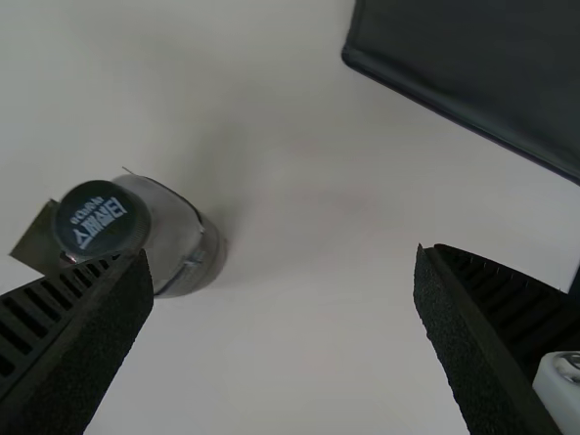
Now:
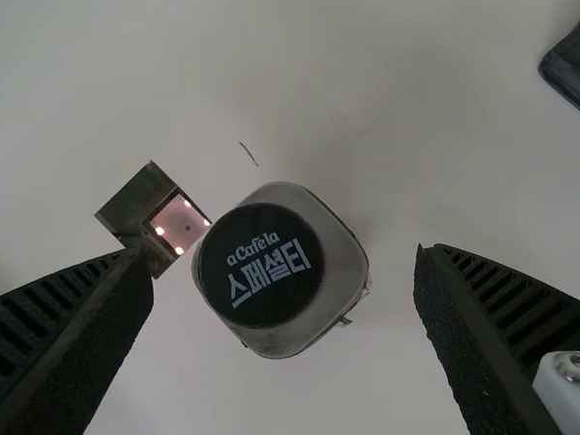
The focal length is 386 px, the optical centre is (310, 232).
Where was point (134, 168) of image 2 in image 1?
[33, 206]
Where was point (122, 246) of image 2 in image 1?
[36, 273]
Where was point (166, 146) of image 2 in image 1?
[58, 182]
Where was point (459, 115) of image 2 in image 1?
[290, 106]
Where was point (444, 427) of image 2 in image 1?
[332, 349]
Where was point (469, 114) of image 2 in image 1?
[298, 104]
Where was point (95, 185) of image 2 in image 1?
[1, 228]
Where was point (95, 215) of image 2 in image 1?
[6, 253]
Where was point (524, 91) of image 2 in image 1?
[336, 77]
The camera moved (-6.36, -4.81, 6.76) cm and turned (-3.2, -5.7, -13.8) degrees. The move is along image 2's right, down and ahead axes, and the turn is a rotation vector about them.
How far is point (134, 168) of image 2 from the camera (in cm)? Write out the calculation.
Match in image 1: (33, 206)
Lens distortion: small
Corrected for the turn = (33, 206) rotated by (3.2, 5.7, 13.8) degrees = (100, 129)
Disparity in y = 129 - 168 = -39 px
Pixels from centre = 129 - 232 = -103 px
Depth = (focal length * move down - pixels from centre * move ahead) / disparity = (386 * (-4.81) - (-103) * 6.76) / (-39) = (-1856.66 - (-696.28)) / (-39) = -1160.38 / (-39) = 29.8 cm
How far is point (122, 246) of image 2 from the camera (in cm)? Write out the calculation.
Match in image 1: (36, 273)
Lens distortion: small
Corrected for the turn = (36, 273) rotated by (3.2, 5.7, 13.8) degrees = (91, 192)
Disparity in y = 192 - 246 = -54 px
Pixels from centre = 192 - 232 = -40 px
Depth = (focal length * move down - pixels from centre * move ahead) / disparity = (386 * (-4.81) - (-40) * 6.76) / (-54) = (-1856.66 - (-270.4)) / (-54) = -1586.26 / (-54) = 29.4 cm
